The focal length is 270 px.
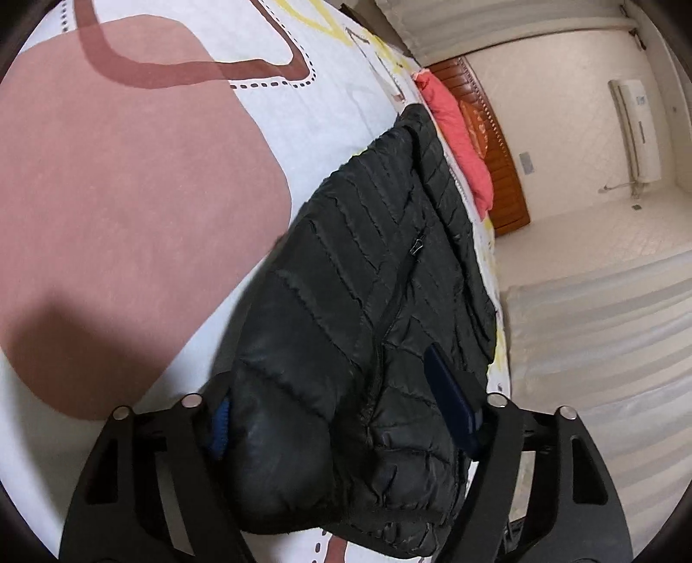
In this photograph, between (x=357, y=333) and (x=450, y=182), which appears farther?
(x=450, y=182)

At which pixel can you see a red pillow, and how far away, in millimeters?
[458,138], 1166 millimeters

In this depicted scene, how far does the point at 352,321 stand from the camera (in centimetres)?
15.1

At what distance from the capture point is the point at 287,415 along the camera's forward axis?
91mm

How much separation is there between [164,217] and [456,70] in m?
1.96

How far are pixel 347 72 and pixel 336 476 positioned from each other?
411 millimetres

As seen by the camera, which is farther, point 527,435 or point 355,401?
point 355,401

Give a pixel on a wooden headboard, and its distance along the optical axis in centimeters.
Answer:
(497, 173), 157.6 centimeters

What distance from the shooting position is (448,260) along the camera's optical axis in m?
0.36

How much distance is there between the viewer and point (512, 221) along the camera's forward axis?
5.690 feet

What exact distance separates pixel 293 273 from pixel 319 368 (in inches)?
1.77

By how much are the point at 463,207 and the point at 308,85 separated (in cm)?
34.1

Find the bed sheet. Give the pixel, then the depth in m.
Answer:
(129, 195), 0.075 m

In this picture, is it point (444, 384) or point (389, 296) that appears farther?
point (389, 296)

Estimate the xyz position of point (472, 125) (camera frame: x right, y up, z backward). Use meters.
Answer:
(0.702, 0.866, -1.184)

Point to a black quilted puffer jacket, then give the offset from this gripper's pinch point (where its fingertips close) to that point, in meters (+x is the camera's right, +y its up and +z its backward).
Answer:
(368, 285), offset (0.015, 0.031, -0.050)

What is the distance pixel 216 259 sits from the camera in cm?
10.7

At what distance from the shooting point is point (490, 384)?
627mm

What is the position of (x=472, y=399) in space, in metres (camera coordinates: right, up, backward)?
(0.041, -0.038, -0.073)

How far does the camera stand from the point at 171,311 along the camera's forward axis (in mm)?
85

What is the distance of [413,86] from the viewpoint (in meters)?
0.93
